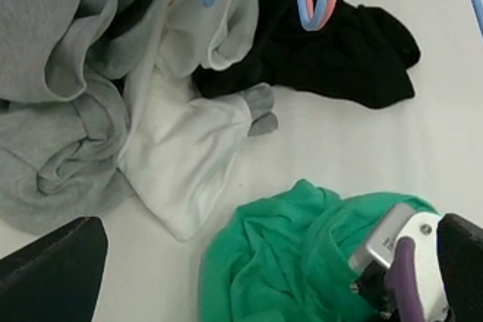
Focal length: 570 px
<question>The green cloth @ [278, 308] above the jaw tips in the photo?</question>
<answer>no</answer>
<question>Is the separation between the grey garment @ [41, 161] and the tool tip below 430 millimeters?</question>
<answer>yes</answer>
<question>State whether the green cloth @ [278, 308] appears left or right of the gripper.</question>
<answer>right</answer>
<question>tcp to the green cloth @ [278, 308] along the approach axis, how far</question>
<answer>104 millimeters</answer>
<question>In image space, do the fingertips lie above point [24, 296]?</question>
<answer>yes</answer>
